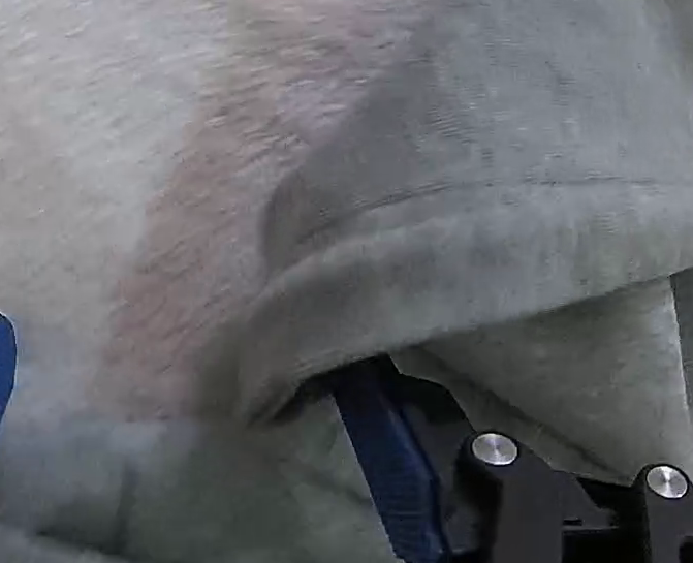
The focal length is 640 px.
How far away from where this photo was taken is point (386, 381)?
0.098 m

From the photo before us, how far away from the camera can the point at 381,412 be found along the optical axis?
94mm

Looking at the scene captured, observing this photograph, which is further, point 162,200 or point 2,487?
point 162,200

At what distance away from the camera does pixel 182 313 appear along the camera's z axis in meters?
0.134

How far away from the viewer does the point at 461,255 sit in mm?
95

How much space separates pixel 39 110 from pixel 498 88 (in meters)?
0.096

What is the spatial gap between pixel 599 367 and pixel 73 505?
105mm

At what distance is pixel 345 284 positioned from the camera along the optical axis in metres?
0.095

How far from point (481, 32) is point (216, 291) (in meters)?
0.078

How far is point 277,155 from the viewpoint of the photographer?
14.4cm

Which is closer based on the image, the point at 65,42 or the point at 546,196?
the point at 546,196

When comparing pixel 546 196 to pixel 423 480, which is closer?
pixel 423 480

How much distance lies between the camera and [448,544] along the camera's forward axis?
2.87 inches

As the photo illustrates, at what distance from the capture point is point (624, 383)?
117mm

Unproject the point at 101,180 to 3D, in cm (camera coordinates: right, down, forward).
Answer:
(-5.3, -2.2, 12.8)

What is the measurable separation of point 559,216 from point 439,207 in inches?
0.83

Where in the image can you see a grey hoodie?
(563,137)

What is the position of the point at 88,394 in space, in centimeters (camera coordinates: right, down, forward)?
(-5.2, 2.5, 12.3)
